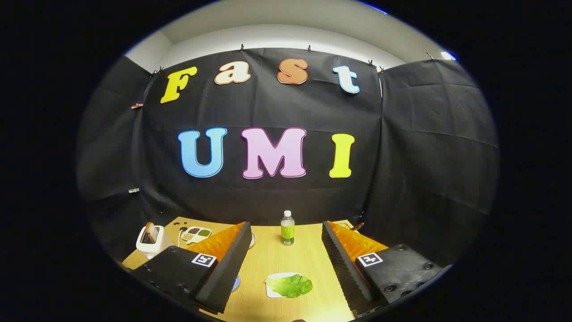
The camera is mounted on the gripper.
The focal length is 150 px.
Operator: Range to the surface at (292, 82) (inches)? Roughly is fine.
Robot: 31 in
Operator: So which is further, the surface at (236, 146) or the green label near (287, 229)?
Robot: the surface at (236, 146)
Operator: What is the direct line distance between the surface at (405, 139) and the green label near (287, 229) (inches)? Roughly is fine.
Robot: 36 in
